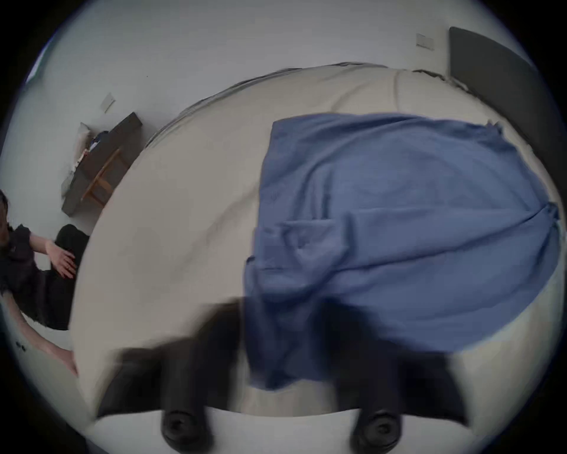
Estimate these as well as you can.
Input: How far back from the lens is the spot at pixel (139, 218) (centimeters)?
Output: 24.6 centimeters
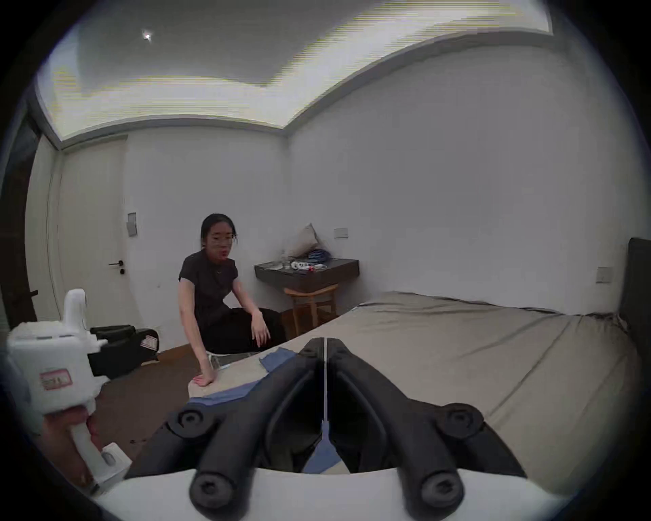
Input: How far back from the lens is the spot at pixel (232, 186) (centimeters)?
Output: 181.2 centimeters
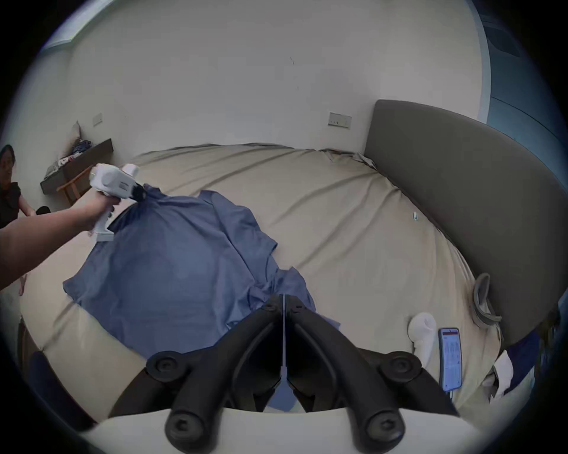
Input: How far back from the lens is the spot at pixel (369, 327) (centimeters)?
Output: 26.0 centimeters
